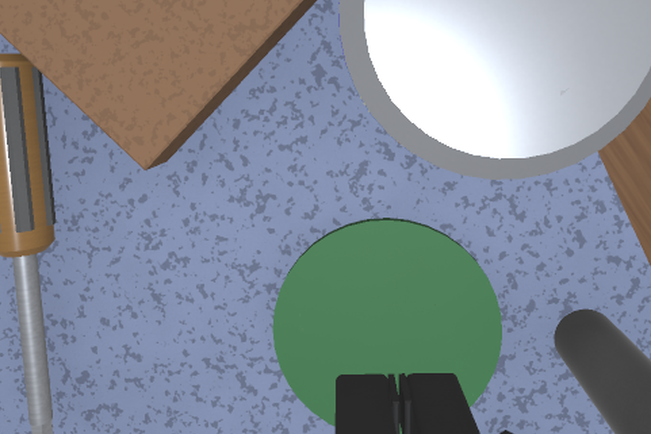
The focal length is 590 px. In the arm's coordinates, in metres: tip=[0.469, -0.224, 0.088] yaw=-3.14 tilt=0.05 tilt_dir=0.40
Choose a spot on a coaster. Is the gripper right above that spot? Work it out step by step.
Coaster: pixel (385, 311)
Spot straight below the gripper: (386, 287)
Error right in the image ≈ -0.001 m
Error up in the image ≈ -0.009 m
Image right, in the arm's axes = (cos(yaw), sin(yaw)) = (cos(-3.14), sin(-3.14)) = (-1.000, -0.002)
Image up, in the arm's axes = (-sin(yaw), cos(yaw)) = (0.002, -1.000)
Move = error right × image right + error up × image up = -0.001 × (-1.000, -0.002) + (-0.009) × (0.002, -1.000) = (0.001, 0.009) m
New position = tip + move = (0.469, -0.224) + (0.001, 0.009) = (0.470, -0.215) m
Distance to move = √(0.001² + 0.009²) = 0.009 m
Lined up (within 0.02 m)? 0.009 < 0.02, so yes
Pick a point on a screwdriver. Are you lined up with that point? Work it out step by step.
Screwdriver: pixel (18, 203)
Spot straight below the gripper: (386, 287)
Error right in the image ≈ -0.134 m
Error up in the image ≈ 0.038 m
Image right, in the arm's axes = (cos(yaw), sin(yaw)) = (cos(-3.14), sin(-3.14)) = (-1.000, -0.002)
Image up, in the arm's axes = (-sin(yaw), cos(yaw)) = (0.002, -1.000)
Move = error right × image right + error up × image up = -0.134 × (-1.000, -0.002) + 0.038 × (0.002, -1.000) = (0.134, -0.038) m
New position = tip + move = (0.469, -0.224) + (0.134, -0.038) = (0.603, -0.262) m
Distance to move = √(0.134² + (-0.038)²) = 0.139 m
Lined up (within 0.02 m)? 0.139 ≥ 0.02, so no
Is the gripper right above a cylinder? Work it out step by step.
Cylinder: pixel (640, 398)
Spot straight below the gripper: (386, 287)
Error right in the image ≈ 0.071 m
Error up in the image ≈ -0.011 m
Image right, in the arm's axes = (cos(yaw), sin(yaw)) = (cos(-3.14), sin(-3.14)) = (-1.000, -0.002)
Image up, in the arm's axes = (-sin(yaw), cos(yaw)) = (0.002, -1.000)
Move = error right × image right + error up × image up = 0.071 × (-1.000, -0.002) + (-0.011) × (0.002, -1.000) = (-0.071, 0.011) m
New position = tip + move = (0.469, -0.224) + (-0.071, 0.011) = (0.398, -0.213) m
Distance to move = √((-0.071)² + 0.011²) = 0.072 m
Lined up (within 0.02 m)? 0.072 ≥ 0.02, so no
